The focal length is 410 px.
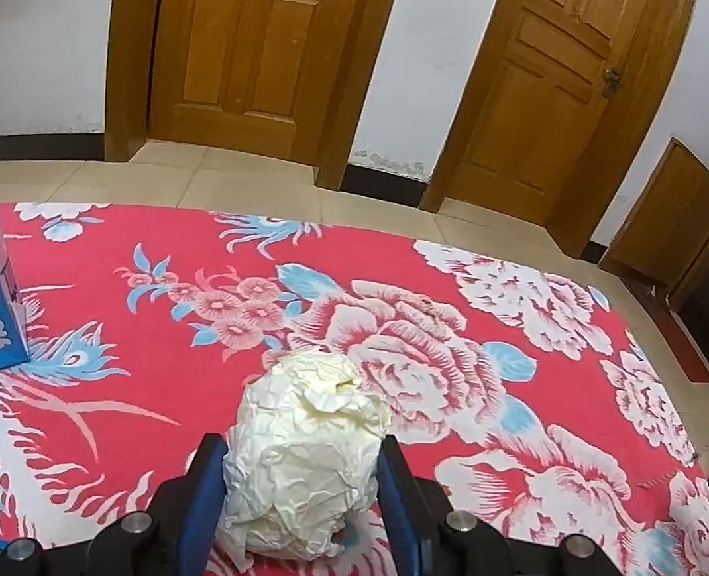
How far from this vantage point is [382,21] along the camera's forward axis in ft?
4.023

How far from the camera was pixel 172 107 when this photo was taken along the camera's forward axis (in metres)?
1.563

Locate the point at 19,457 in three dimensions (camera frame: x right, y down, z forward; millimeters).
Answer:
(-125, 60, 104)

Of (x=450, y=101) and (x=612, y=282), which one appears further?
(x=612, y=282)

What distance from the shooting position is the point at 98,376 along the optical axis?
0.145 m

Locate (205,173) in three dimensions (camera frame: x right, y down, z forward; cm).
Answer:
(-57.1, -46.5, 148.6)

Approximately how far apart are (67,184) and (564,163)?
2.300 meters

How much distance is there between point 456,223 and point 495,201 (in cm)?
43.2

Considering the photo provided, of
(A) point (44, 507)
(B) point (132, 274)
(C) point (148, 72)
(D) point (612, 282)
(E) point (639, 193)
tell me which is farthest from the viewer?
(D) point (612, 282)

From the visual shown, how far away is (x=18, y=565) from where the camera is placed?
0.043 m

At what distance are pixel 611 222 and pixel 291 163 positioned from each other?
1672 millimetres

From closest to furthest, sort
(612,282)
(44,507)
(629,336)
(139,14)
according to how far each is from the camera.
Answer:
(44,507), (629,336), (139,14), (612,282)

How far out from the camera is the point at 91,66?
45.28 inches

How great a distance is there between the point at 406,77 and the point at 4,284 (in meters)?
1.525

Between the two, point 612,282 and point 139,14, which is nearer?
point 139,14

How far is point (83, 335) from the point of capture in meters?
0.157

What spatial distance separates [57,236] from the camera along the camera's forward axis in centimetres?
20.4

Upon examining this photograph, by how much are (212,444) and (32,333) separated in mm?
124

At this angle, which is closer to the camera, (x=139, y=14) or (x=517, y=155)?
(x=139, y=14)

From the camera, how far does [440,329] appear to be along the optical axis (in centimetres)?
23.4

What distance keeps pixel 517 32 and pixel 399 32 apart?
62.6 centimetres

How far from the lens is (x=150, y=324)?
0.175 metres

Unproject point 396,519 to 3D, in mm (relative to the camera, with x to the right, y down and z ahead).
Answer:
(12, 55, 87)
